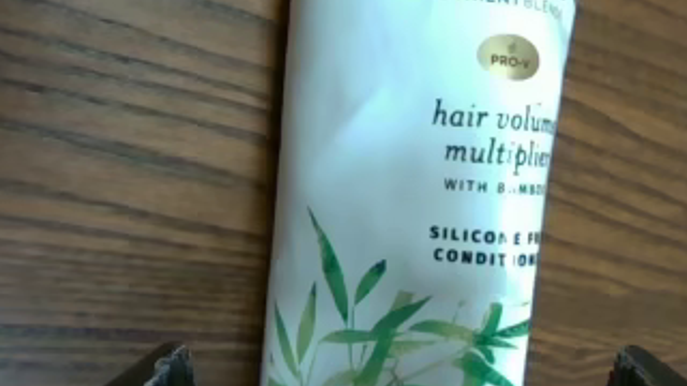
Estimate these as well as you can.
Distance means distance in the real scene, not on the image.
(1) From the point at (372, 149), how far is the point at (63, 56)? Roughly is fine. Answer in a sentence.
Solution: The distance separating the point at (372, 149) and the point at (63, 56) is roughly 6 cm.
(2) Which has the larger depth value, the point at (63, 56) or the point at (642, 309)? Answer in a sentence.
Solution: Of the point at (63, 56) and the point at (642, 309), the one farther from the camera is the point at (642, 309).
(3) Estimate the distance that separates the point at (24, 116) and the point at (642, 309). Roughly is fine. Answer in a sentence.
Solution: The vector from the point at (24, 116) to the point at (642, 309) has a length of 19 cm.
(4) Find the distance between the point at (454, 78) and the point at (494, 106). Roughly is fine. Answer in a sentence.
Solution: The estimated distance from the point at (494, 106) to the point at (454, 78) is 1 cm.
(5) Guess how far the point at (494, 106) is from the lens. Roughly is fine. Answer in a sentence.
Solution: The point at (494, 106) has a depth from the camera of 12 cm.
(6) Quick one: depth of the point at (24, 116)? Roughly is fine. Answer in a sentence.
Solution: The image puts the point at (24, 116) at a depth of 12 cm.
